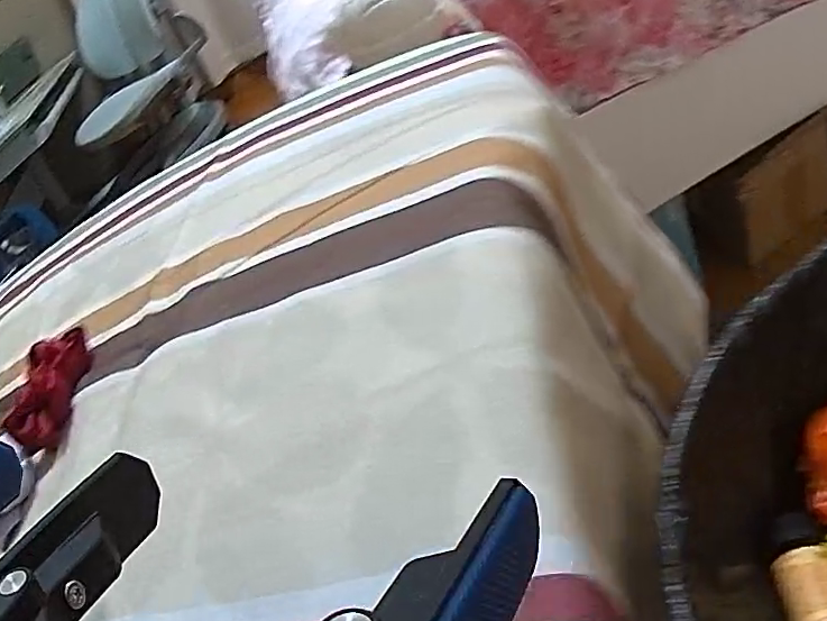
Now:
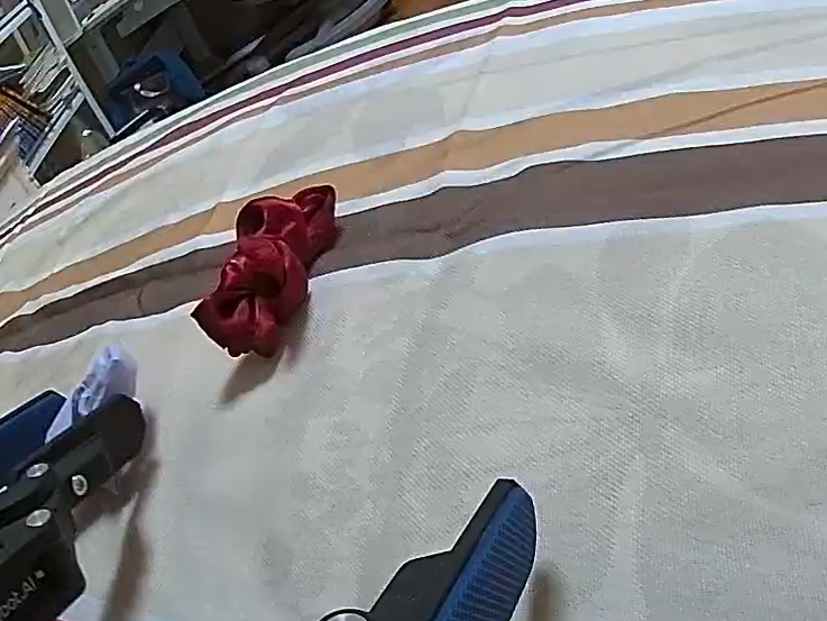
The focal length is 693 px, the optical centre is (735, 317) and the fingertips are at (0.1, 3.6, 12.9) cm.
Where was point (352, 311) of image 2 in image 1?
[92, 413]
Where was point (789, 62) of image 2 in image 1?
[367, 166]
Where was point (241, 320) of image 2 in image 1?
[30, 429]
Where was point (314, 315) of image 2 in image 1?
[74, 420]
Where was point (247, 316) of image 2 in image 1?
[33, 425]
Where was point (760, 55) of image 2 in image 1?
[350, 165]
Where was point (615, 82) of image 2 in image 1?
[259, 209]
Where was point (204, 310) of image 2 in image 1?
[8, 426]
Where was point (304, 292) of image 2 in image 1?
[69, 404]
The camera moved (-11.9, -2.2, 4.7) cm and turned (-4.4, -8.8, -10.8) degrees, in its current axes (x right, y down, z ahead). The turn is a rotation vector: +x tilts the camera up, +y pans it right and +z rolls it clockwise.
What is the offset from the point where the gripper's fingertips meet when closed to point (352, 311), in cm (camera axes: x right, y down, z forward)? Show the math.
Same point in image 1: (92, 413)
Lens distortion: too large to triangulate
Depth ≈ 17.7 cm
Right of the camera ≈ -11.0 cm
Down from the camera ≈ -0.2 cm
Offset = (right, down, depth) - fingertips = (-11.0, -0.2, 17.7) - (0.1, 3.6, 12.9) = (-11.1, -3.8, 4.8) cm
Between the fingers? no
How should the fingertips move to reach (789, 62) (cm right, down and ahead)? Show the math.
Same point in image 1: (367, 166)
Lens distortion: too large to triangulate
Depth ≈ 22.8 cm
Right of the camera ≈ 1.8 cm
Down from the camera ≈ -8.8 cm
Offset = (right, down, depth) - fingertips = (1.8, -8.8, 22.8) - (0.1, 3.6, 12.9) = (1.7, -12.4, 9.9) cm
Between the fingers? no
